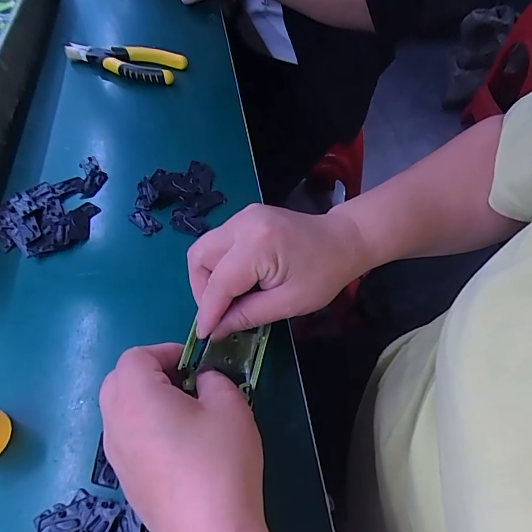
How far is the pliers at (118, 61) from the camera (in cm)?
55.2
